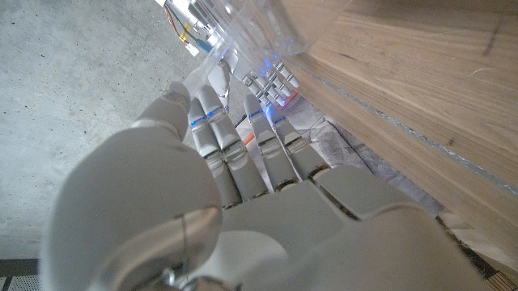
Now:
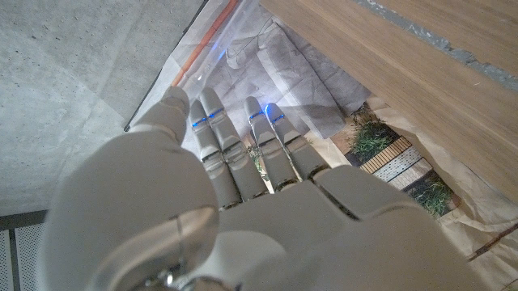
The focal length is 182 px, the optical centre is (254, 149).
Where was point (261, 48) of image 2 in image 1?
[313, 141]
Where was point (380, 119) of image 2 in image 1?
[463, 242]
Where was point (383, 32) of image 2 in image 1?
[464, 174]
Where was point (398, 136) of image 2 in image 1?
[495, 270]
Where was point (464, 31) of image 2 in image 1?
out of view
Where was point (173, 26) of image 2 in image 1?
[235, 113]
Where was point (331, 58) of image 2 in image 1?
[390, 163]
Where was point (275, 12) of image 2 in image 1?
[328, 114]
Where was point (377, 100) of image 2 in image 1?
[454, 217]
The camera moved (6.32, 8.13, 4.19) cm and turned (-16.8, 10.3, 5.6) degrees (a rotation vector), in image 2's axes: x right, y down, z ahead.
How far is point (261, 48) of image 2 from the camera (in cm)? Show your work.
In image 1: (313, 141)
Lens distortion: small, but non-square pixels can throw off triangulation
Depth by eye ≈ 64.2 cm
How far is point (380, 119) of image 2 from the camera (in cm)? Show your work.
In image 1: (463, 242)
Lens distortion: small, but non-square pixels can throw off triangulation
Depth by eye ≈ 45.4 cm
